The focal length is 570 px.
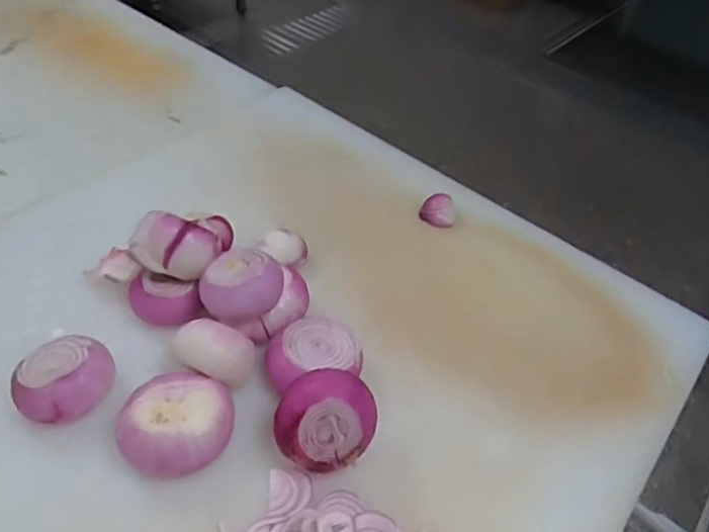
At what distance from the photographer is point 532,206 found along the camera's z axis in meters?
1.920

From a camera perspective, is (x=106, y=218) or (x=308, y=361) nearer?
(x=308, y=361)

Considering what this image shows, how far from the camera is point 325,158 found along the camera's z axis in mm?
883

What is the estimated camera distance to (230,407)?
1.822 feet

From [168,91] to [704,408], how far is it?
1.481 m

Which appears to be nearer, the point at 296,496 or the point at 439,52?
the point at 296,496

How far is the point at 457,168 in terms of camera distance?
2.032m

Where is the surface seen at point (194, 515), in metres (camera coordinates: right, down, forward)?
(-0.141, 0.221, 0.516)

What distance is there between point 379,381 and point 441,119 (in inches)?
60.59

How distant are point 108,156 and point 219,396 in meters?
0.469

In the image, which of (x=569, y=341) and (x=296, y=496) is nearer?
(x=296, y=496)

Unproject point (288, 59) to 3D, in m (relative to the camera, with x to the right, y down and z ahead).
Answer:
(-0.284, -0.900, 2.505)

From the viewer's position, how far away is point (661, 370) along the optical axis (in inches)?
25.32

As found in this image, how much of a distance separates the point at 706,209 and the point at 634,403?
1158 millimetres

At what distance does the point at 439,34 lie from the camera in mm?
1939

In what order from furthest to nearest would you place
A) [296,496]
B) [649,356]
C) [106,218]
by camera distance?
[106,218], [649,356], [296,496]

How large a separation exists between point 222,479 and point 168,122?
598 millimetres

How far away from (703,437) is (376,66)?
1.572m

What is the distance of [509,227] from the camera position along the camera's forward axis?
2.540 feet

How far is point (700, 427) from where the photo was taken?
1.428m

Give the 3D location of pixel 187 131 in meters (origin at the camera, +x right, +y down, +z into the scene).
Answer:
(-0.261, -0.210, 0.912)

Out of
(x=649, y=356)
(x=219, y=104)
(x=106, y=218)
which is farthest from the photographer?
(x=219, y=104)

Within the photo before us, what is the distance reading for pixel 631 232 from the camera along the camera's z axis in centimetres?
174.4
